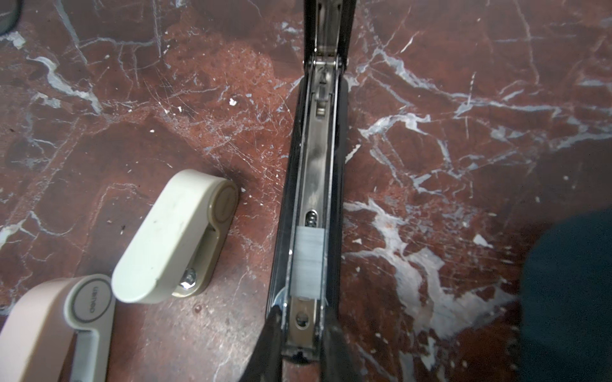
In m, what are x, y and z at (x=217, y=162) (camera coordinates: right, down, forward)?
(-0.055, -0.019, 0.147)

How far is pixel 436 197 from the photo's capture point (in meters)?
0.119

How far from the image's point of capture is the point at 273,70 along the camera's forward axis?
16.0 centimetres

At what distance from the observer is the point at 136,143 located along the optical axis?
16.2 cm

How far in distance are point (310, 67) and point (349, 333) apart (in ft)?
0.436

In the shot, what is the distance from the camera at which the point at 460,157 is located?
123 mm

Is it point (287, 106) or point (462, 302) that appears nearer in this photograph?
point (462, 302)

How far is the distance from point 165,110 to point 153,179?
0.171 ft

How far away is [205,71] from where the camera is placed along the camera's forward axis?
0.170m

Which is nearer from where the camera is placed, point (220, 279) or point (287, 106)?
point (220, 279)

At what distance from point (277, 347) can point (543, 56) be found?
209 mm

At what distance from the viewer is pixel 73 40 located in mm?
207

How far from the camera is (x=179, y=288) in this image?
0.119 meters

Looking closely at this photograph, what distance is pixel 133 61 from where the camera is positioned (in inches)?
7.35

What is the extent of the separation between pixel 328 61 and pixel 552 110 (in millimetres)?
130

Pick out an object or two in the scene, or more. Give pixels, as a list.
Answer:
- staples (309, 261)
- open stapler (314, 158)

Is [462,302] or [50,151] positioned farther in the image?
[50,151]

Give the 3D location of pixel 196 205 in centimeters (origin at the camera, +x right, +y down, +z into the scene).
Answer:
(-4.9, 0.6, 10.5)
